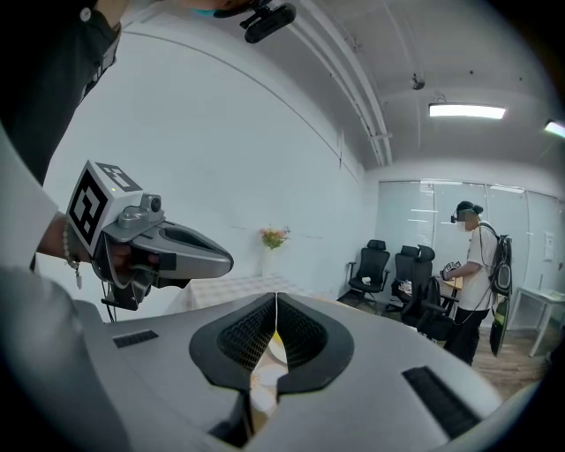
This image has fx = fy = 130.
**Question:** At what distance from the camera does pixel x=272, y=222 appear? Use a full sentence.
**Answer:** The depth of pixel x=272, y=222 is 96.8 centimeters.

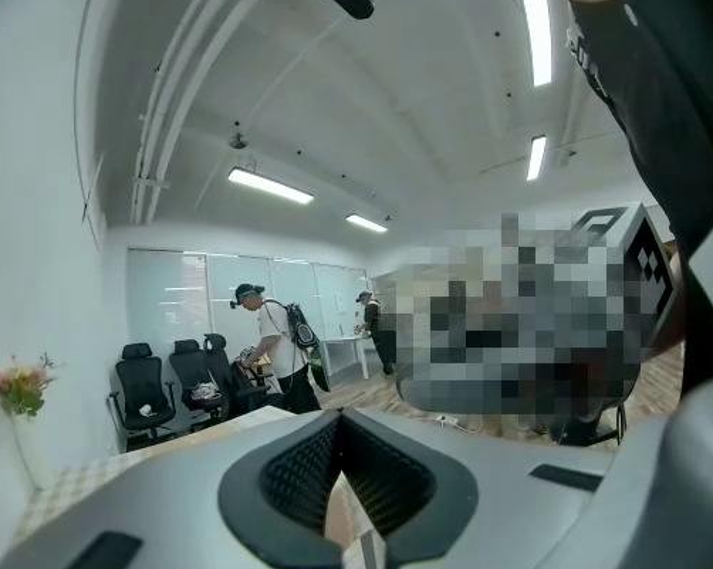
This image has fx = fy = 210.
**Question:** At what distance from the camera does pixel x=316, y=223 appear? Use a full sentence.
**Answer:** The depth of pixel x=316, y=223 is 499.2 centimeters.

